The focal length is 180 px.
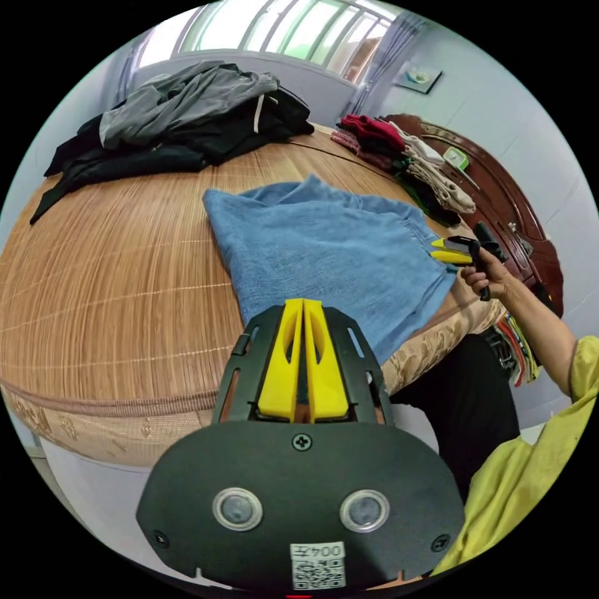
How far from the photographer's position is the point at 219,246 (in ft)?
0.946

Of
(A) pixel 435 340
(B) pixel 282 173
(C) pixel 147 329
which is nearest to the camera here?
(C) pixel 147 329

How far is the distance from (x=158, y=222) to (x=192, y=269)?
17.3cm

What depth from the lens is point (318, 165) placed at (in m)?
0.693

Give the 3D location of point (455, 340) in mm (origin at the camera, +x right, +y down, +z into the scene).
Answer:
(534, 121, 465)

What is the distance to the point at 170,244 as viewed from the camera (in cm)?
27.5

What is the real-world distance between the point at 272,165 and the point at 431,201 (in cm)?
118.8

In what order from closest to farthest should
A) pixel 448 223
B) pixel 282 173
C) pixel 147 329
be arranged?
pixel 147 329 → pixel 282 173 → pixel 448 223

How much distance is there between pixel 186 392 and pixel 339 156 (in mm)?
1385

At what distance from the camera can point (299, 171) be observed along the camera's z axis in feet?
1.935

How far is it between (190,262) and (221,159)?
1.522 ft

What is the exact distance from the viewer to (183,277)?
10.16 inches

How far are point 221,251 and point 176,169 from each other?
17.04 inches

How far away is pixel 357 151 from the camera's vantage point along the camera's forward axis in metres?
1.075

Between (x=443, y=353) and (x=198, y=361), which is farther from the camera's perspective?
(x=443, y=353)

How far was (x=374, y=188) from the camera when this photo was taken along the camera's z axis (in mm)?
797

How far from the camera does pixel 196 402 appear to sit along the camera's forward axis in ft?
0.611

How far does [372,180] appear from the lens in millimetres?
877

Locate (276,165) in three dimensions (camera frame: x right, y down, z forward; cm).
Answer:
(-9.7, -55.2, 56.3)

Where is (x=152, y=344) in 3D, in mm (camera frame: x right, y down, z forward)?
(-214, 57, 197)

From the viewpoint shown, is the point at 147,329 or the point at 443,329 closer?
the point at 147,329

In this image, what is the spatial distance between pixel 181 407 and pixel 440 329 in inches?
24.35

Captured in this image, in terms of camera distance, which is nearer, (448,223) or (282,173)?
(282,173)
